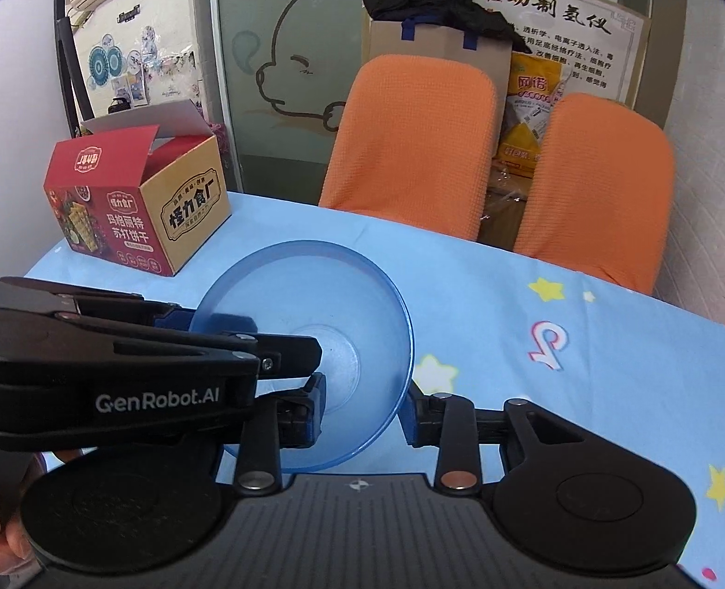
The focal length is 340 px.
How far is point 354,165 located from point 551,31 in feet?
2.609

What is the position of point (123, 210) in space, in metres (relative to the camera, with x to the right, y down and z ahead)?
(-0.229, -0.081, 0.267)

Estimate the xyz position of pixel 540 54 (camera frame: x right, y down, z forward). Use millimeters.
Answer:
(559, -752, 781)

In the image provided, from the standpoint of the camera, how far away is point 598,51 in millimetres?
680

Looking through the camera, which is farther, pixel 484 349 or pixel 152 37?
pixel 152 37

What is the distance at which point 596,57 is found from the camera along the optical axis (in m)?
0.701

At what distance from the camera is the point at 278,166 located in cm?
150.1

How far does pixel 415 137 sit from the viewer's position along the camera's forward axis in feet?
2.233

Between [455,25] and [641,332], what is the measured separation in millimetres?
883

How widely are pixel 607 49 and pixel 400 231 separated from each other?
1.047 m

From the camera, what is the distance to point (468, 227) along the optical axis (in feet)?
2.285

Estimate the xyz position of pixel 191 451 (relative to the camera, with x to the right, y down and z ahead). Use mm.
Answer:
(-36, 33, 62)

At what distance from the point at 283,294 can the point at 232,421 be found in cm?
7.4

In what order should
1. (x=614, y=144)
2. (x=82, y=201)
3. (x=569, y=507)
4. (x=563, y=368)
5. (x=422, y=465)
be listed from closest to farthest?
1. (x=569, y=507)
2. (x=422, y=465)
3. (x=563, y=368)
4. (x=82, y=201)
5. (x=614, y=144)

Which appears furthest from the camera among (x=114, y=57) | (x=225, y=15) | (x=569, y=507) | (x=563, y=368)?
(x=114, y=57)

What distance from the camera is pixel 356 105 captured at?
0.700 m

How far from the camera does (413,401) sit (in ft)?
0.330

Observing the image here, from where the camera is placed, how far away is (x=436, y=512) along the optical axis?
0.048 m

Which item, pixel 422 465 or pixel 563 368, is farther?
pixel 563 368

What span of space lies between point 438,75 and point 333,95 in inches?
28.04

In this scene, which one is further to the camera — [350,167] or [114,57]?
[114,57]

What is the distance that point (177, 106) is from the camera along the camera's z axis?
0.276m

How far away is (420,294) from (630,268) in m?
0.658
